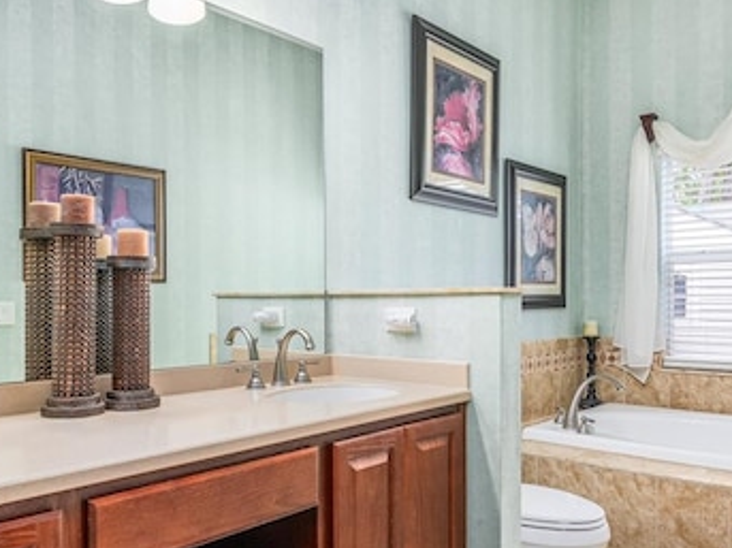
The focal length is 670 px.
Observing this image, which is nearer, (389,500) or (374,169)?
(389,500)

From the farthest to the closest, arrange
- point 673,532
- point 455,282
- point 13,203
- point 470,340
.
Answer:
point 455,282, point 673,532, point 470,340, point 13,203

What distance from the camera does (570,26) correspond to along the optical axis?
153 inches

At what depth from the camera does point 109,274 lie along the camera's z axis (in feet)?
5.46

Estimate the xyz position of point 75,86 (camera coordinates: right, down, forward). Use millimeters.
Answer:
(-717, -462, 1644)

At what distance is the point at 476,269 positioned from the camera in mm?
3069

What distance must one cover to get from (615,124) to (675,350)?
4.23 feet

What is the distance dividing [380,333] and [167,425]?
0.93 meters

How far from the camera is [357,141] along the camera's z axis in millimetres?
2483

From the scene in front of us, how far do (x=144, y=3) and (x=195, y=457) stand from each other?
127cm

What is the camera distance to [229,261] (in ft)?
6.64

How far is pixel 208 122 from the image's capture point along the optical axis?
199cm

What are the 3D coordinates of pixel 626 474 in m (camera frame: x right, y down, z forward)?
(0.96, 0.74, 2.47)

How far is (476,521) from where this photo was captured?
74.5 inches

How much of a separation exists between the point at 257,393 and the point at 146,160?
72 cm

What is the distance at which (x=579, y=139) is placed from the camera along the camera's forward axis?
12.9ft

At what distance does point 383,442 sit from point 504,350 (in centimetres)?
48

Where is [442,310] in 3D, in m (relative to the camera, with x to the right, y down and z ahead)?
(0.23, 0.11, 2.00)

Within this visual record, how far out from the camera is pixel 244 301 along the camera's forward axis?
206 cm

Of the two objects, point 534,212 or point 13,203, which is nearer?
point 13,203

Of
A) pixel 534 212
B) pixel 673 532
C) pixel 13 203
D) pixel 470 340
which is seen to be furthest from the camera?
pixel 534 212

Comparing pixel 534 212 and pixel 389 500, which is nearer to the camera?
pixel 389 500

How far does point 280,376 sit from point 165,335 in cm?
42
